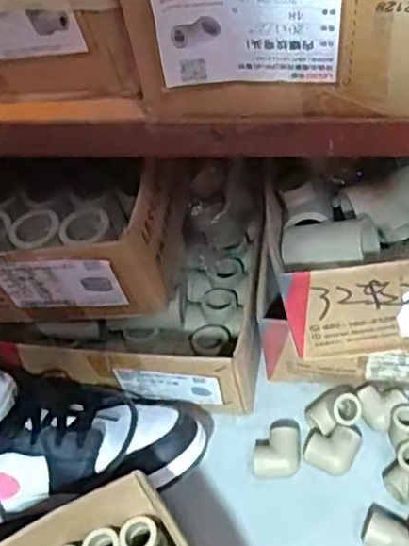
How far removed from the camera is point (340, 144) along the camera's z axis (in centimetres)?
34.5

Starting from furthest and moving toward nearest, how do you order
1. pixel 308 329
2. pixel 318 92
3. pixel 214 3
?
pixel 308 329 > pixel 318 92 > pixel 214 3

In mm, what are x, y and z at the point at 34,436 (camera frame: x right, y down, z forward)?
(-131, 127, 511)

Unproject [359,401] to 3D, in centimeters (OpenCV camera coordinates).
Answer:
(14.1, 11.6, 54.6)

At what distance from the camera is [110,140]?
361 millimetres

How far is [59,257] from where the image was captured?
44.8 cm

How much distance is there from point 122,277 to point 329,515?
278 millimetres

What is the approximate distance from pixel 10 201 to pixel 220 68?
1.006 ft

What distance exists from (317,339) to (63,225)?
0.234 metres

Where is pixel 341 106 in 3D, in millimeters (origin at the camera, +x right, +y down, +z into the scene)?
(75, -92, 326)

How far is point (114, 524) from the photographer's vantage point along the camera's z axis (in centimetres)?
48.5

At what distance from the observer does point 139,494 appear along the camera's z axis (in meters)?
0.458

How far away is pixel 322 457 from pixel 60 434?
0.736ft

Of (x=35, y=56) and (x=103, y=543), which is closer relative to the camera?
(x=35, y=56)

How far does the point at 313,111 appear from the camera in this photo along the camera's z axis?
0.333m

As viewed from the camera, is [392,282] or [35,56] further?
[392,282]

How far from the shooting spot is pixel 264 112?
337 millimetres

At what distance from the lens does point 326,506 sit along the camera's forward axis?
1.772 feet

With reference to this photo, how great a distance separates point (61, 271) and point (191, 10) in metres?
0.233

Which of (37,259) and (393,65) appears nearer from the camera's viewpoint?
(393,65)

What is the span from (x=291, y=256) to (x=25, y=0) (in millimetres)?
242

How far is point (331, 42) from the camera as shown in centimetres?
29.2

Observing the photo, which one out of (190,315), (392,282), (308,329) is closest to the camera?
(392,282)
